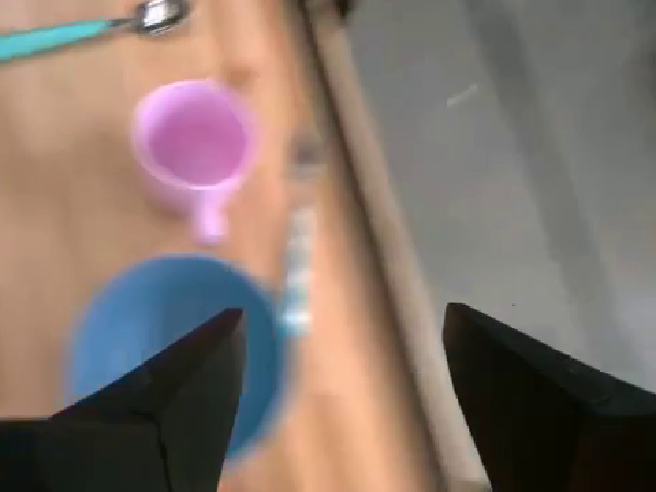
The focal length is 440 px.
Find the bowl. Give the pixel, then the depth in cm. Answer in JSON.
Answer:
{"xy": [160, 304], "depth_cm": 32.9}

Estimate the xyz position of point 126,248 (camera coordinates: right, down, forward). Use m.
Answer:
(-0.170, 0.002, 0.363)

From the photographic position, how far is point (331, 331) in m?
0.408

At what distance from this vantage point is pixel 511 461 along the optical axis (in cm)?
7.8

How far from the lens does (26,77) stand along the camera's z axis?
1.194 ft

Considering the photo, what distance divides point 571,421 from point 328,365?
0.349 metres

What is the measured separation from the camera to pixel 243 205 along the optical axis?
1.337 feet

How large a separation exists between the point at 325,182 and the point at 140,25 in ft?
0.756

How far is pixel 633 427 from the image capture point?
0.180 feet

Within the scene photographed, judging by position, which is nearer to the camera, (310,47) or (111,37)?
(111,37)

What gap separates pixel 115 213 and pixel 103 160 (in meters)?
0.049

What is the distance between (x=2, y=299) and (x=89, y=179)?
11.6 centimetres

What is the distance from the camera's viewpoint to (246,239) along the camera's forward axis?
40.1cm

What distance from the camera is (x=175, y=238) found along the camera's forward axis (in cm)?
37.9

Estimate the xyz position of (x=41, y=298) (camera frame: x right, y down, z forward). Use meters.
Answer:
(-0.225, 0.041, 0.333)

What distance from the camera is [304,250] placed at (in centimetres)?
41.5

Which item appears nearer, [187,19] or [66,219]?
[66,219]

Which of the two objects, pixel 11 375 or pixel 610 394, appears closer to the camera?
pixel 610 394
